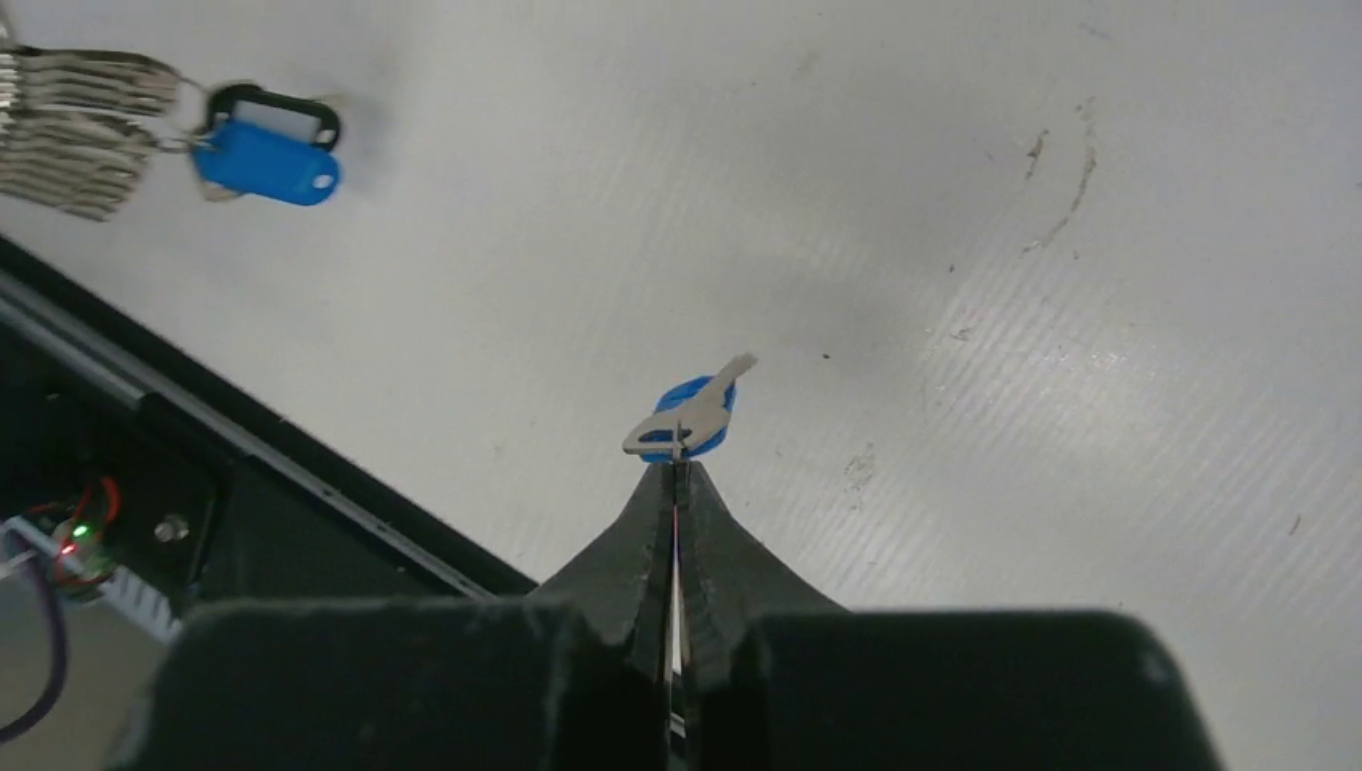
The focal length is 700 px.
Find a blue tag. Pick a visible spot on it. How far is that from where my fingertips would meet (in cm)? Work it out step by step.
Where the fingertips would meet: at (676, 475), depth ~ 14.9 cm
Blue tag: at (257, 161), depth ~ 21.7 cm
Forward = object depth - fingertip depth = 21.7 - 14.9 = 6.8 cm
Right of the fingertips ~ -13.3 cm
Down from the fingertips ~ -9.0 cm
Distance = sqrt(forward**2 + right**2 + down**2) = sqrt(6.8**2 + (-13.3)**2 + (-9.0)**2) = 17.4 cm
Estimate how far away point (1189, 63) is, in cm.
20.2
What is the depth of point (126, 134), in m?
0.18
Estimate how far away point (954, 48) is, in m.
0.22
